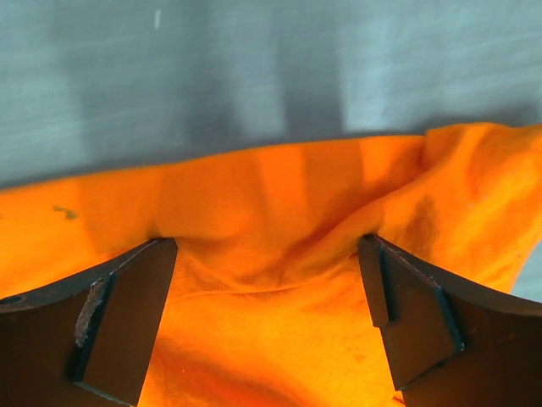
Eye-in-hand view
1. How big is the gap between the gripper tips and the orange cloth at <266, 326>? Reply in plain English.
Distance is 3.9 cm.
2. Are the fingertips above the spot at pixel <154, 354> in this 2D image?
Yes.
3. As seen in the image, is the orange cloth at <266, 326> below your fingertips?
Yes.
